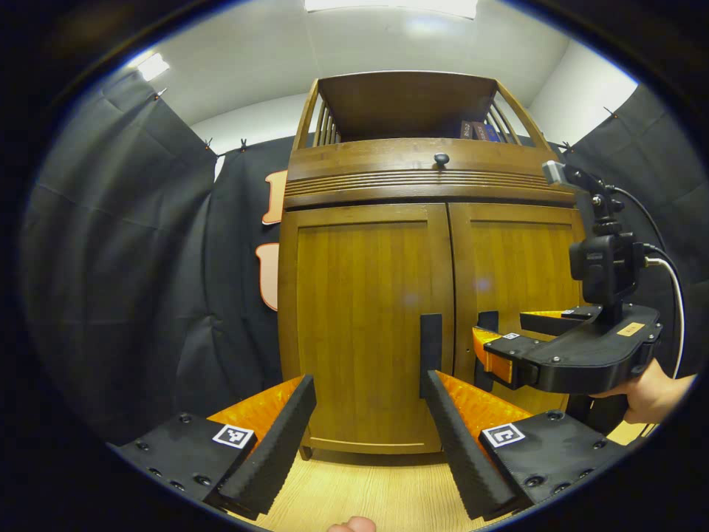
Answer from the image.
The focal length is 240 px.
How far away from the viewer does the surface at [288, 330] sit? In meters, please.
Around 0.373 m.

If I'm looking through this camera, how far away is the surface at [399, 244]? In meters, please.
0.362 m.

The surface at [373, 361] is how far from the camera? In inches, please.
Estimated at 13.7 in.

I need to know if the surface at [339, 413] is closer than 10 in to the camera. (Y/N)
N.

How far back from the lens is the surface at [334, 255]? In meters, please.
Roughly 0.377 m from the viewpoint.

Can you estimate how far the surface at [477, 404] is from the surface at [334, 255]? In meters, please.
Somewhere around 0.320 m.

